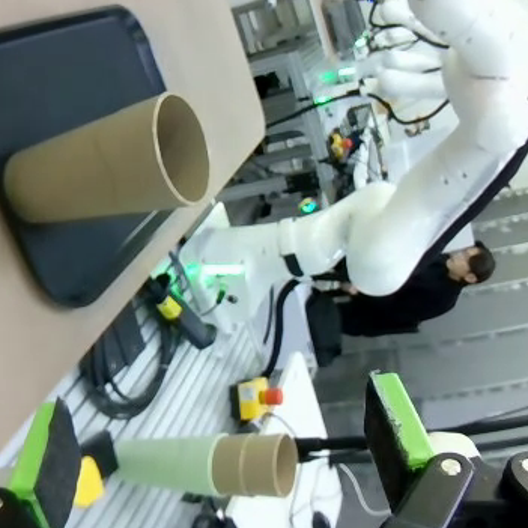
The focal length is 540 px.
### Please work out how wide the tan cup at (x=137, y=160) is.
(A) 7.0 centimetres
(B) 19.5 centimetres
(C) 9.8 centimetres
(D) 13.8 centimetres
(A)

### How long is the tan cup at (x=137, y=160) at its longest point?
(A) 8.5 centimetres
(B) 16.4 centimetres
(C) 4.4 centimetres
(D) 31.6 centimetres
(B)

### I want to know how far the tan cup at (x=137, y=160) is from the camera.
(A) 17.9 centimetres
(B) 35.8 centimetres
(B)

